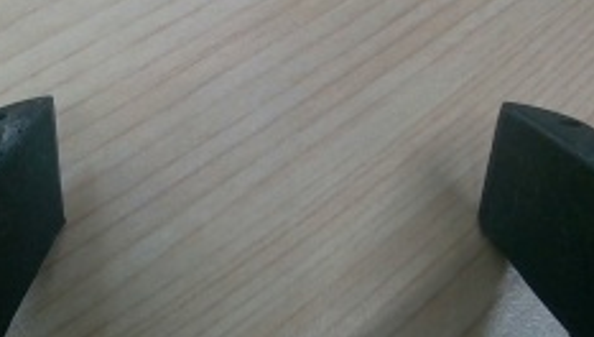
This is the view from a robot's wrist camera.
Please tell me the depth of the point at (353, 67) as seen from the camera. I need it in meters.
0.118 meters
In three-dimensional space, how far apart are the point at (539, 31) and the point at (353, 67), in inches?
1.7 inches
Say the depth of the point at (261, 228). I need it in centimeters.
10.3 centimeters
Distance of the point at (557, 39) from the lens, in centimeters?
12.7 centimeters
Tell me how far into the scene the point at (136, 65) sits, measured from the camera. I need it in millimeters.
112 millimeters
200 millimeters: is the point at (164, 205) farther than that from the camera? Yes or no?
no
